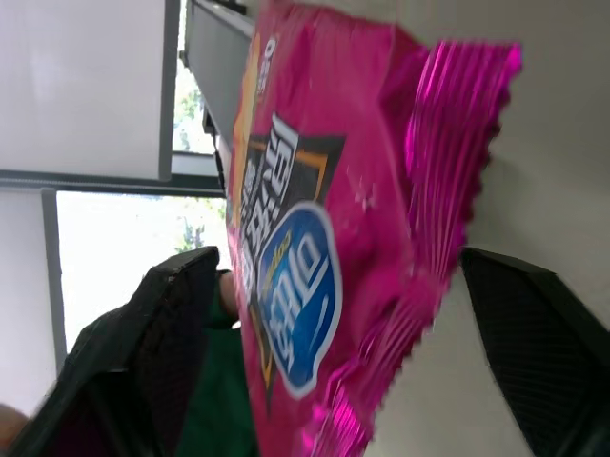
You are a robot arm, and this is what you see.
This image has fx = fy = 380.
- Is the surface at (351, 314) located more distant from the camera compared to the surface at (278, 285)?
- No.
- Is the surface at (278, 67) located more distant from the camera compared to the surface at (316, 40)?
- Yes.
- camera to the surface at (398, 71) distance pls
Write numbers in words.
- Eight centimetres.
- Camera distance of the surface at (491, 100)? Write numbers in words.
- Seven centimetres.
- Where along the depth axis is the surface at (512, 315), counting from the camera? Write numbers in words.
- Eight centimetres.
